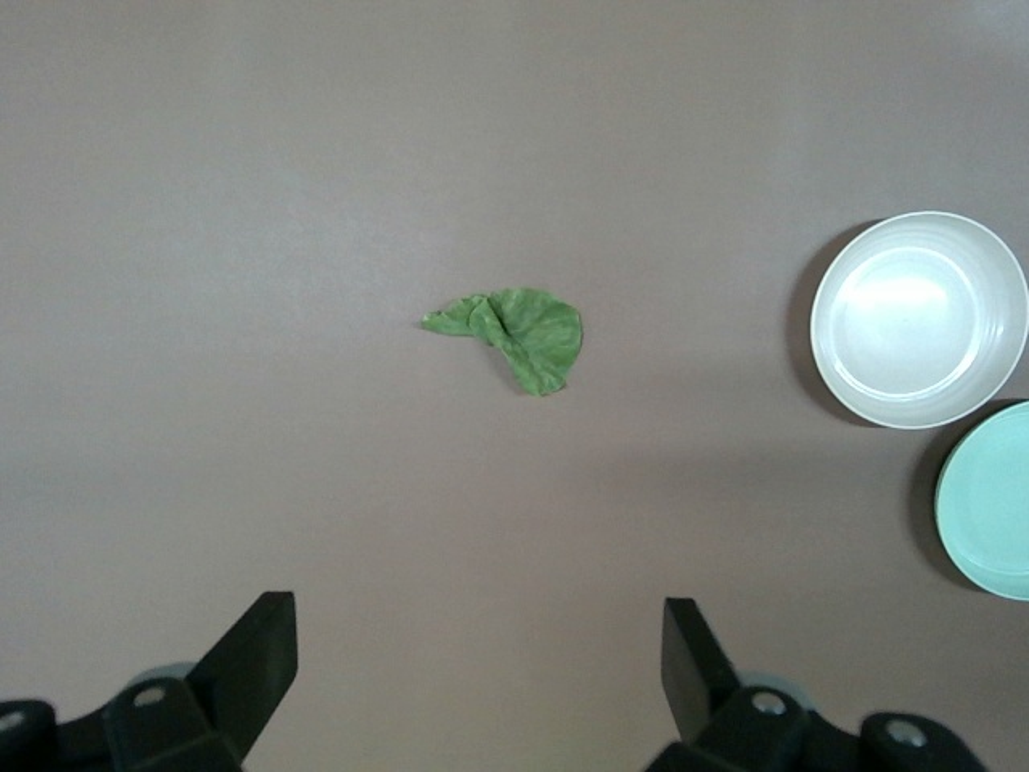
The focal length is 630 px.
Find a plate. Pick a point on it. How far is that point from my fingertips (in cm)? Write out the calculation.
Where the fingertips would meet: at (480, 628), depth ≈ 16.4 cm
Plate: at (920, 312), depth ≈ 57.8 cm
Ahead = object depth - fingertip depth = 57.8 - 16.4 = 41.4 cm
Right of the fingertips ≈ 38.5 cm
Down from the fingertips ≈ -13.7 cm
Distance = sqrt(ahead^2 + right^2 + down^2) = sqrt(41.4^2 + 38.5^2 + (-13.7)^2) = 58.2 cm
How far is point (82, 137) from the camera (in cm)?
57.5
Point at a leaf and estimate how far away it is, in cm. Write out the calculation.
Position in the image: (537, 330)
Edges: (467, 297), (573, 364)
Size in pixels = sqrt((573 - 467)^2 + (364 - 297)^2) = 125 px
Actual size ≈ 11.8 cm
Depth = focal length * actual size / size in pixels = 630 * 11.8 / 125 = 59.5 cm
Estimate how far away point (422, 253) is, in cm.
58.7
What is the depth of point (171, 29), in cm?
56.3
